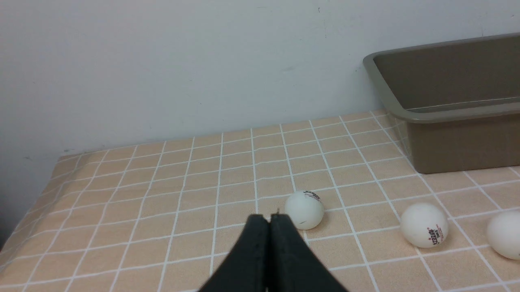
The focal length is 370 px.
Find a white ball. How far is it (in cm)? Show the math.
Pixel: (423, 219)
Edge pixels: (424, 202), (424, 247)
Apparent size = 247 - 202 = 45 px
Real size ≈ 3.7 cm
Distance = focal length · real size / apparent size = 370 · 3.7 / 45 = 30.4 cm
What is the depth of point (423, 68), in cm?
53.1
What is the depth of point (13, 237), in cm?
42.6
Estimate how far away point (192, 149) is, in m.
0.55
